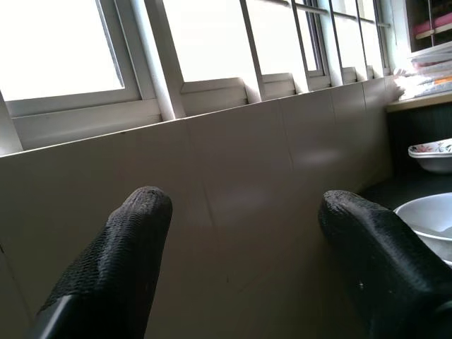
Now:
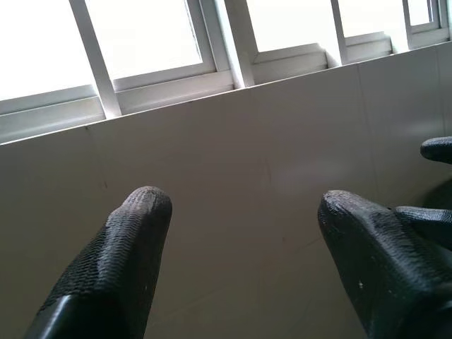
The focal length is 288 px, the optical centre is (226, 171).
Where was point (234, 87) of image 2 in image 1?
[162, 117]
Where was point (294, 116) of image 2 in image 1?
[229, 148]
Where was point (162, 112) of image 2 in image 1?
[88, 145]
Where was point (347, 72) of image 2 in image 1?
[269, 107]
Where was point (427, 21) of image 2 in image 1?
[315, 68]
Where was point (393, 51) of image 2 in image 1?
[296, 91]
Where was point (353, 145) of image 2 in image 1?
[280, 175]
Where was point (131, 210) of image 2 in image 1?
on the gripper
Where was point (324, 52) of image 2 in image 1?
[244, 87]
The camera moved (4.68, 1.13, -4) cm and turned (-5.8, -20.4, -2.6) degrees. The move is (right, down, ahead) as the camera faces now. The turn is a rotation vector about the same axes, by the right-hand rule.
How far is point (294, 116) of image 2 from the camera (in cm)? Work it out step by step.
Match in image 1: (229, 148)
Lens distortion: small
Without the rotation = (229, 148) rotated by (5.8, 20.4, 2.6) degrees = (339, 118)
Shift in x = 339 - 294 = 45 px
Pixels from centre = 339 - 226 = 113 px
Depth = (focal length * move right - pixels from centre * move ahead) / shift = (288 * 4.68 - 113 * (-4)) / 45 = (1347.84 - (-452)) / 45 = 1799.84 / 45 = 40.0 cm
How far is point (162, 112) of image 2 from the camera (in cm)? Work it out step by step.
Match in image 1: (88, 145)
Lens distortion: small
Without the rotation = (88, 145) rotated by (5.8, 20.4, 2.6) degrees = (201, 115)
Shift in x = 201 - 162 = 39 px
Pixels from centre = 201 - 226 = -25 px
Depth = (focal length * move right - pixels from centre * move ahead) / shift = (288 * 4.68 - (-25) * (-4)) / 39 = (1347.84 - 100) / 39 = 1247.84 / 39 = 32.0 cm
